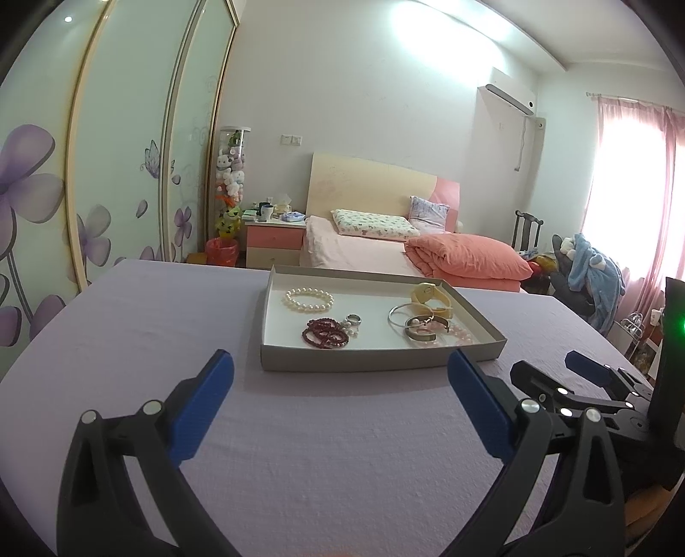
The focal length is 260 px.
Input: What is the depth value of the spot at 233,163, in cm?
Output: I'd estimate 178.1 cm.
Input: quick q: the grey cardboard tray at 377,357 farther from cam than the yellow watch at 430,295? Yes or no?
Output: no
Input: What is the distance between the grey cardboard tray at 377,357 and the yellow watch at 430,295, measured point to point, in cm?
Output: 22.2 cm or so.
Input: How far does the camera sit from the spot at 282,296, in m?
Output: I'd say 0.401 m.
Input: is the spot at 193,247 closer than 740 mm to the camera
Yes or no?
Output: no
